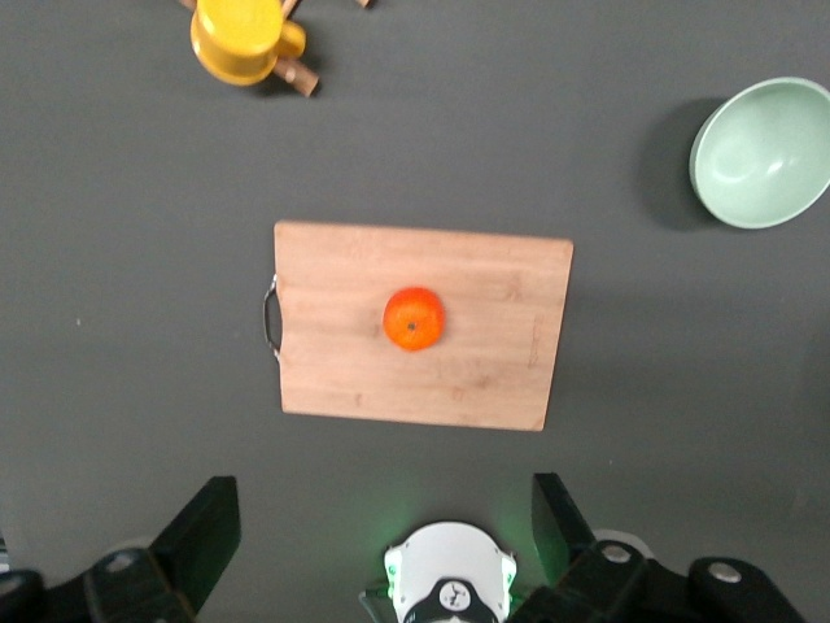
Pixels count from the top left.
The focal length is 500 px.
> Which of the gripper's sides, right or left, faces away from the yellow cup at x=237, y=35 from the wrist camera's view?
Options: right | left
right
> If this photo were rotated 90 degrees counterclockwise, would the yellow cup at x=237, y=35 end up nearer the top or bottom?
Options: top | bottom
bottom
